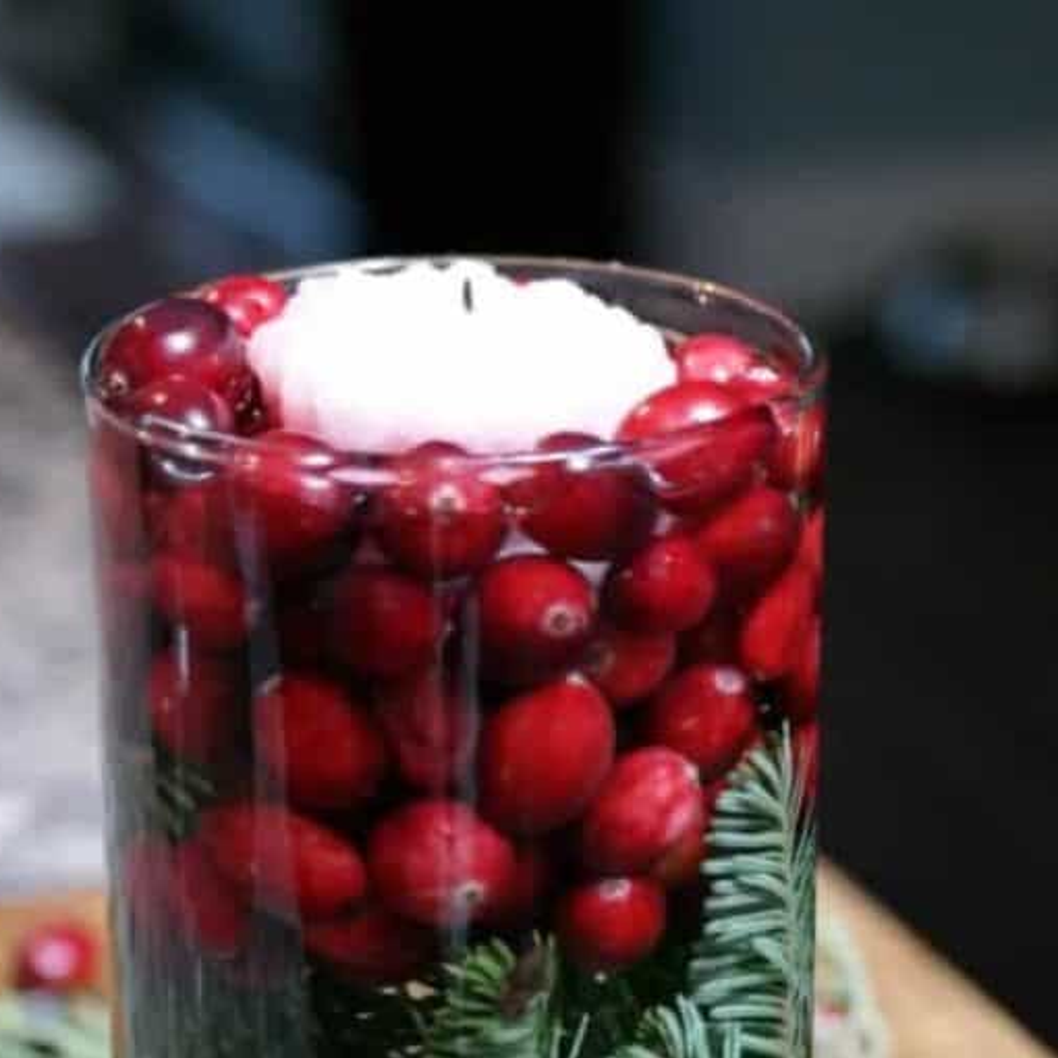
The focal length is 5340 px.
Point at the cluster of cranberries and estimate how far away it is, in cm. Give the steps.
Position in the image: (451, 648)
Edge pixels: (113, 629), (814, 669)
Size in the image = √((814 - 113)² + (669 - 629)²) = 702 px
Physical size ≈ 8.9 cm
Distance from the camera = focal length · physical size / size in the image = 5340 · 8.9 / 702 = 67.7 cm
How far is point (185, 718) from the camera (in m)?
0.683
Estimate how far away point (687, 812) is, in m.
0.679
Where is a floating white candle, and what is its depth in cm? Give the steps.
Position in the image: (455, 357)
Edge pixels: (252, 353), (671, 362)
Size in the image = √((671 - 252)² + (362 - 353)²) = 419 px
Physical size ≈ 5.3 cm
Distance from the camera = focal length · physical size / size in the image = 5340 · 5.3 / 419 = 67.5 cm
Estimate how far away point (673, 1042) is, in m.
0.688
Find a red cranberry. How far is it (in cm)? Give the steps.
Position in the image: (285, 859)
Edge pixels: (202, 820), (364, 895)
Size in the image = √((364 - 202)² + (895 - 820)²) = 179 px
Physical size ≈ 2.3 cm
Distance from the camera = focal length · physical size / size in the image = 5340 · 2.3 / 179 = 68.6 cm
